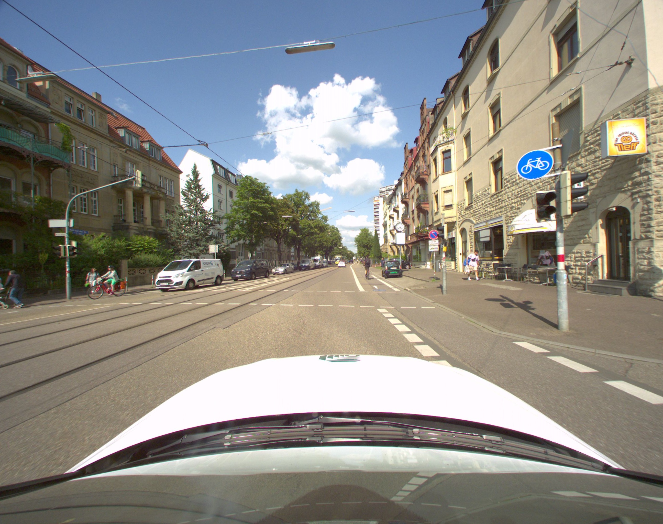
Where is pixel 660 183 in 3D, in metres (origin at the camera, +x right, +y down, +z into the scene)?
(9.13, -2.14, 6.99)

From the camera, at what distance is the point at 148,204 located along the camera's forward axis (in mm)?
25888

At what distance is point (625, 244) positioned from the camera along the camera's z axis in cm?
796

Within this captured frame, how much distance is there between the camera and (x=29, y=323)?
6928 millimetres

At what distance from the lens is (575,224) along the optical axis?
956 centimetres

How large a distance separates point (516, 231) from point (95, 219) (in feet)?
105

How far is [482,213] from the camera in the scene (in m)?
16.8

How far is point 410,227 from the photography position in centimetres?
4081

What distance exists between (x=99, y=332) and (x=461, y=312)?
8901 millimetres

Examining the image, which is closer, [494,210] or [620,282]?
[620,282]

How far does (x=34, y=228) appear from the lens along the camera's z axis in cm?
1819

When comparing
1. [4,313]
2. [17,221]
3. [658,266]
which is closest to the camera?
[658,266]

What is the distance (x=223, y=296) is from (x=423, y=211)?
88.6 feet

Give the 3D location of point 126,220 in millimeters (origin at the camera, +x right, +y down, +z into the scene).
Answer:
(-19939, -3719, 23590)

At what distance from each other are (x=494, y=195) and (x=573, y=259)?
672 cm

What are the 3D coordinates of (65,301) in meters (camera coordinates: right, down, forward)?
(-13.66, 2.03, 12.54)

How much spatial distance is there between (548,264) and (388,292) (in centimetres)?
766

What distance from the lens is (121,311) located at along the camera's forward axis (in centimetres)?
830

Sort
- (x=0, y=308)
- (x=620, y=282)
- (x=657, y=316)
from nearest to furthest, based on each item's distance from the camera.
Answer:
(x=657, y=316)
(x=620, y=282)
(x=0, y=308)

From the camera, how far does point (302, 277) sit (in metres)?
22.7

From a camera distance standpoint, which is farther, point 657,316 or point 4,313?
point 4,313

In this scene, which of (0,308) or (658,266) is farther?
(0,308)

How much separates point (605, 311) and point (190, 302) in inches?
508
